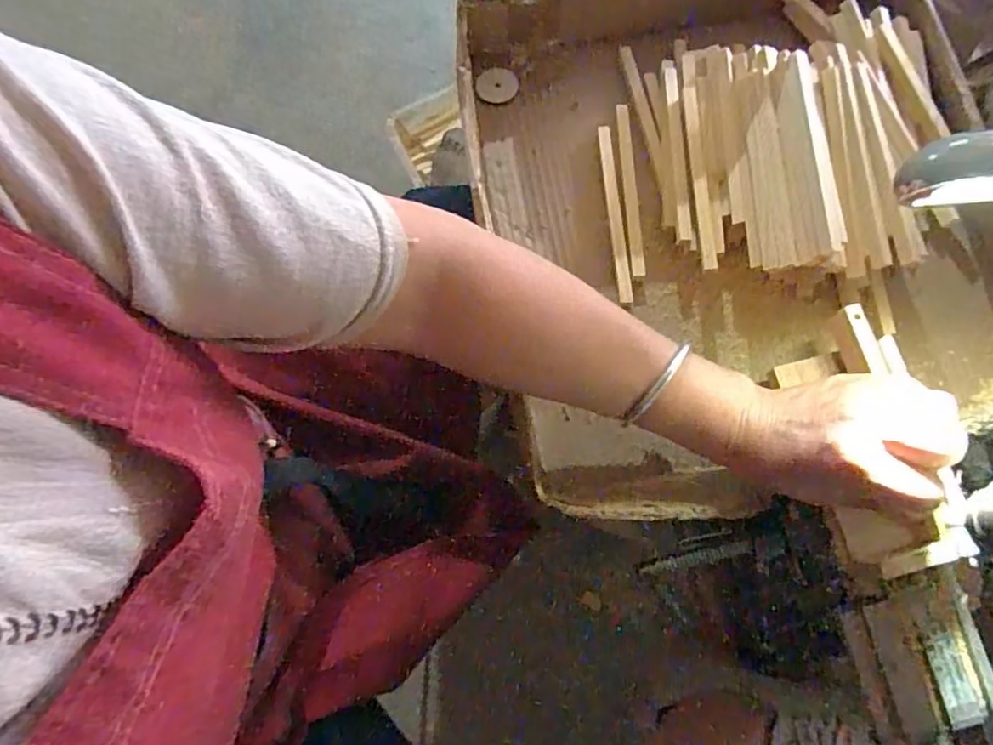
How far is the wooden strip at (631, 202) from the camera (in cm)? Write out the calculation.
Endpoints: (620, 104), (639, 279)
Real span: about 14.6 cm
Span in pixels = sqrt((639 - 620)^2 + (279 - 104)^2) = 176 px
Focal length: about 610 px
Distance = focal length * real span / span in pixels = 610 * 14.6 / 176 = 50.6 cm
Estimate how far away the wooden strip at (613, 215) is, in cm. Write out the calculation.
Endpoints: (603, 125), (626, 305)
Real span: about 15.0 cm
Span in pixels = sqrt((626 - 603)^2 + (305 - 125)^2) = 181 px
Distance = focal length * real span / span in pixels = 610 * 15.0 / 181 = 50.6 cm
